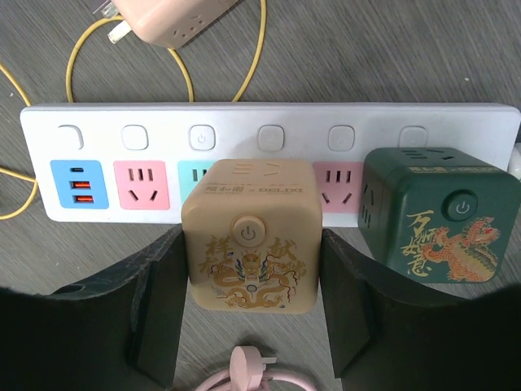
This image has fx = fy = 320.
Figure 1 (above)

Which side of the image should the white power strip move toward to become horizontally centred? right
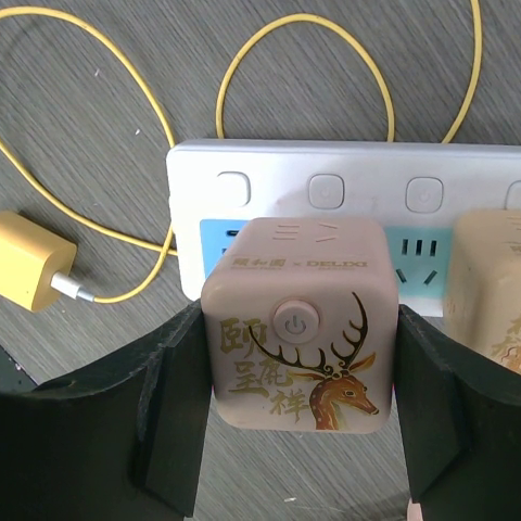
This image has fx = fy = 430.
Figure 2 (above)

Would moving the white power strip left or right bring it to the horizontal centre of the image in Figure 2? left
